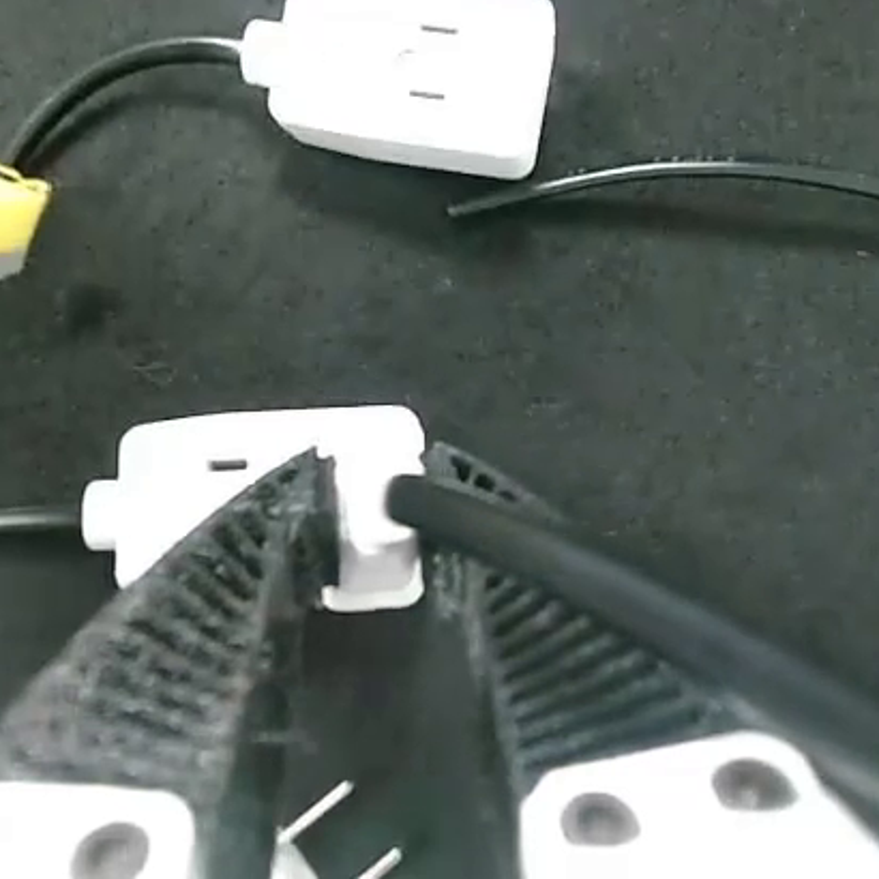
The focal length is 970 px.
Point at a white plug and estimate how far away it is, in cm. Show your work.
Location: (421, 73)
Endpoints: (244, 51), (548, 89)
Size in pixels = √((548 - 244)² + (89 - 51)²) = 306 px
Actual size ≈ 5.6 cm
Distance = focal length × actual size / size in pixels = 970 × 5.6 / 306 = 17.8 cm
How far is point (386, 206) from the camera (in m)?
0.186
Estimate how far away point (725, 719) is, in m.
0.084
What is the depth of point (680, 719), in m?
0.085
